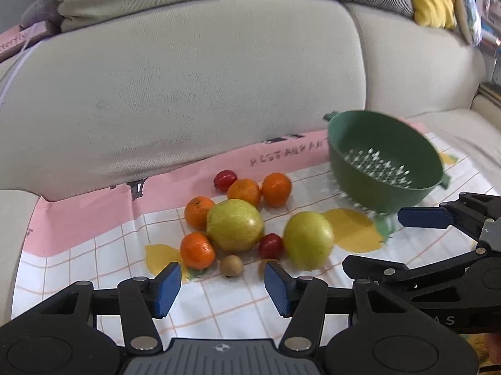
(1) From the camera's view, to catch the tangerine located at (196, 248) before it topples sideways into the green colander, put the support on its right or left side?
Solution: Right.
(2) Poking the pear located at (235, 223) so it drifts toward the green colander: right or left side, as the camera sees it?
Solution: Left.
